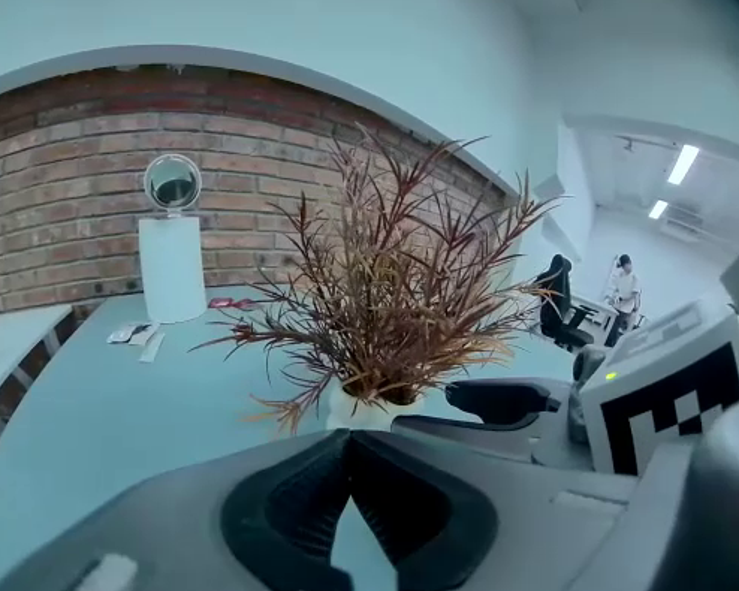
**Question:** In this image, which is closer: the surface at (548, 247) or the surface at (207, 452)?
(A) the surface at (207, 452)
(B) the surface at (548, 247)
**Answer:** A

**Question:** What's the z-distance of the surface at (208, 234) from the camera?
(A) 103.6cm
(B) 30.1cm
(C) 192.4cm
(D) 55.8cm
**Answer:** D

**Question:** Find out if the surface at (323, 144) is farther than 30cm from the camera
(A) No
(B) Yes
**Answer:** B

